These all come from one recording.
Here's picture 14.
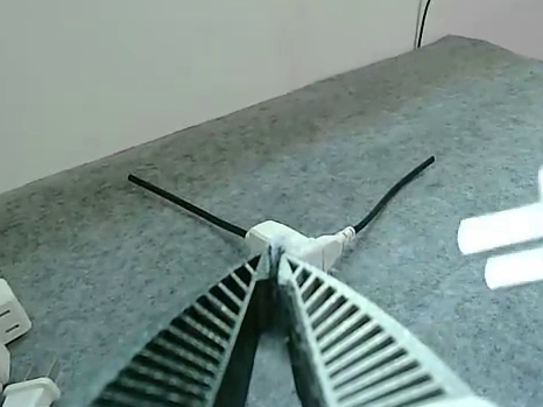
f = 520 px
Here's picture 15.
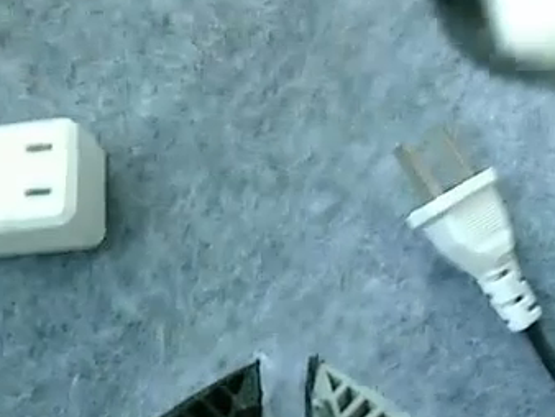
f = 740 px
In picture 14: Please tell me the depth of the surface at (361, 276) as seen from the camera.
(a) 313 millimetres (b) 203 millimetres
(a) 313 millimetres
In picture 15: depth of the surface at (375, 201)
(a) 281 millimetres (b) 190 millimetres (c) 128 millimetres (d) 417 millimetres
(b) 190 millimetres
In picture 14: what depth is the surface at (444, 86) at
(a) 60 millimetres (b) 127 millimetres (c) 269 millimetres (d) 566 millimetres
(d) 566 millimetres
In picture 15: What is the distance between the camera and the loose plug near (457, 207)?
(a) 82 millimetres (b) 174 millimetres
(b) 174 millimetres
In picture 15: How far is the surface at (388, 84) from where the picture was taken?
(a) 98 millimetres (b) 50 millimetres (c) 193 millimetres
(c) 193 millimetres
